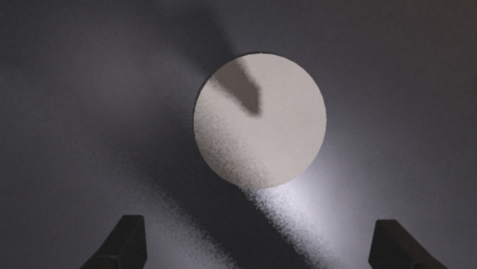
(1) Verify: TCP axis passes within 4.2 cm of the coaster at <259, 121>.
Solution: Yep.
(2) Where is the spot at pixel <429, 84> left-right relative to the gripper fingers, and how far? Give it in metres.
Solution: 0.144 m to the right.
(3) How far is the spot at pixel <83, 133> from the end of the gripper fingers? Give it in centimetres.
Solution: 14.3 cm.
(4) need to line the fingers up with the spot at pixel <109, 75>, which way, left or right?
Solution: Left.
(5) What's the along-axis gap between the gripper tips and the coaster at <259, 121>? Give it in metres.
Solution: 0.101 m.
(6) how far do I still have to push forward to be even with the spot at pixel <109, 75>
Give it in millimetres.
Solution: 97 mm.
